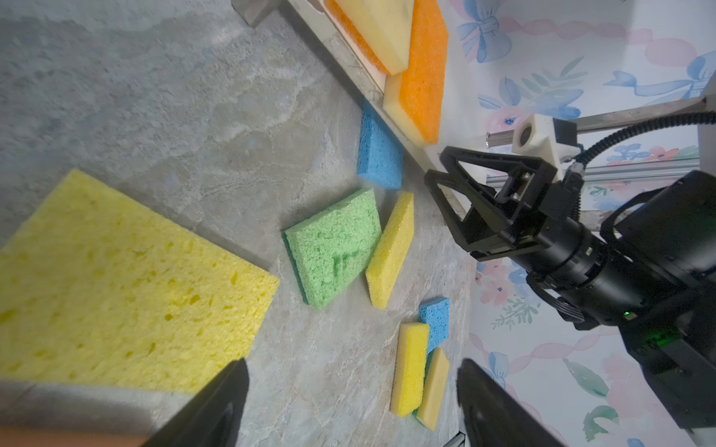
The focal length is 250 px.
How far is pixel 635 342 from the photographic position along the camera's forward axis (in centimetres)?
20.0

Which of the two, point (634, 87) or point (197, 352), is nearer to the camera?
point (197, 352)

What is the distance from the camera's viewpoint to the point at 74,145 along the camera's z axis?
11.6 centimetres

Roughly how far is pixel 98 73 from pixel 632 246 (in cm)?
36.3

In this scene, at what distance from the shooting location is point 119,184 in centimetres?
12.9

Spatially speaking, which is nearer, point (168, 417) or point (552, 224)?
point (168, 417)

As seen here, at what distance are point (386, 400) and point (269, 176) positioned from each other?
1.065 feet

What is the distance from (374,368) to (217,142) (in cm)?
29.7

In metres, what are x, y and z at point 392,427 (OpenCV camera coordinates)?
(0.060, 0.271, 0.367)

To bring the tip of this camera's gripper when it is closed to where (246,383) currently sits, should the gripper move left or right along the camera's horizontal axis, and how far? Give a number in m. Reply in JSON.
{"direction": "left", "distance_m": 0.038}

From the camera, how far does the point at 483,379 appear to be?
0.079 m

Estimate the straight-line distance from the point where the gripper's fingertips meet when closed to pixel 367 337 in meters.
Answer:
0.228

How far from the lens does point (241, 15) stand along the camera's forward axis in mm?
173

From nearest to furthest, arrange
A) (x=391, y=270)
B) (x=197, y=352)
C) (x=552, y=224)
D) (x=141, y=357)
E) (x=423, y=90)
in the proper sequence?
(x=141, y=357) → (x=197, y=352) → (x=552, y=224) → (x=423, y=90) → (x=391, y=270)

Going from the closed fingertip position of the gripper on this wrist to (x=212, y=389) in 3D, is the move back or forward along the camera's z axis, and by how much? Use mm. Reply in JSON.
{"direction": "back", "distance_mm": 18}

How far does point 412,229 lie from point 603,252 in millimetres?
193

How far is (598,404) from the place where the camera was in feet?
1.878

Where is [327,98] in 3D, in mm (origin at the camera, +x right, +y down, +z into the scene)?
(-24, -119, 243)

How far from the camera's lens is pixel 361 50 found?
173mm

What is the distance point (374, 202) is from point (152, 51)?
0.204 m

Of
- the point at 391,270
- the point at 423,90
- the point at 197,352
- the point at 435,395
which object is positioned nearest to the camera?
the point at 197,352

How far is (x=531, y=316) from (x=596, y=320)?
0.571m

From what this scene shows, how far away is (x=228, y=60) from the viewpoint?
0.169 m

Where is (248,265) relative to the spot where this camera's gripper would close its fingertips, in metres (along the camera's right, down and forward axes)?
(-0.068, -0.029, 0.073)

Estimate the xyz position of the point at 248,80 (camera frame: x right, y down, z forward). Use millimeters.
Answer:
(-75, -101, 181)

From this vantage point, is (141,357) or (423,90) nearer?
(141,357)

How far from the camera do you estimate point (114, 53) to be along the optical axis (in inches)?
4.96
